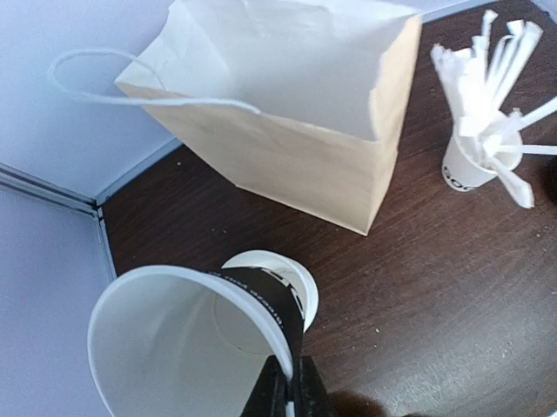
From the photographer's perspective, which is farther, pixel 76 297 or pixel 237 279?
pixel 76 297

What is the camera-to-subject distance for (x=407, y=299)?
1.162 feet

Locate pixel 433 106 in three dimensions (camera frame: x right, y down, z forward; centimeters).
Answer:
(23.4, -17.6, 40.2)

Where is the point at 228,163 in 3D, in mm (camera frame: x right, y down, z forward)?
(-64, -59, 316)

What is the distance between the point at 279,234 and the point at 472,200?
0.929 ft

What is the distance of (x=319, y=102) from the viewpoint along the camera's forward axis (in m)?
0.283

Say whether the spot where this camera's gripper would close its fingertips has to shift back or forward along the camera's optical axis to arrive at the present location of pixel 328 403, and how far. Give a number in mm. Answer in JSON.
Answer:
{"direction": "back", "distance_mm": 29}

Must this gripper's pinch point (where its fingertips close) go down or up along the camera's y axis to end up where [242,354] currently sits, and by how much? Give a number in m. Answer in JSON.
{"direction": "down", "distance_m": 0.036}

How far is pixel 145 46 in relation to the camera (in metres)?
0.326

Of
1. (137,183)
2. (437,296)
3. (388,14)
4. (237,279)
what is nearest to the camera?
(237,279)

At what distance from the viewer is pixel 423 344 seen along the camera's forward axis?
33.5cm

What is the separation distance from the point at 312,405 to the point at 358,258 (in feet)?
1.088

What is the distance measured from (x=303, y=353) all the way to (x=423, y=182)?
0.950 ft

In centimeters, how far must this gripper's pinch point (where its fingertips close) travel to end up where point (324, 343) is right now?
30.1

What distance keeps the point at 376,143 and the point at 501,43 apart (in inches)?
8.48

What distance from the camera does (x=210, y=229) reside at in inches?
17.41

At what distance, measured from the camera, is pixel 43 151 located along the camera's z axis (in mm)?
365

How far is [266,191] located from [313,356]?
9.19 inches

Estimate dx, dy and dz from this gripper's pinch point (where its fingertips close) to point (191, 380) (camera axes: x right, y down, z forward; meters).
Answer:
(-0.052, 0.034, 0.042)

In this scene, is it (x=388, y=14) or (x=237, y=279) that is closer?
(x=237, y=279)

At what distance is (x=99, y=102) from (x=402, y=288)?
0.514 metres

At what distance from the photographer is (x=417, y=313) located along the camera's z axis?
1.137 feet

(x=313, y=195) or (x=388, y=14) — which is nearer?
(x=388, y=14)

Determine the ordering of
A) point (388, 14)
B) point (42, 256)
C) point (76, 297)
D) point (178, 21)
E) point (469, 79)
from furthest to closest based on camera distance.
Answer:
point (76, 297) > point (42, 256) > point (178, 21) > point (469, 79) > point (388, 14)

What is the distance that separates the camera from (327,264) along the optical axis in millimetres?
390

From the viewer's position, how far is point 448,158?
0.331 m

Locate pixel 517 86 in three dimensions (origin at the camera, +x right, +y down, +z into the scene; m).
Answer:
(0.410, -0.233, 0.372)
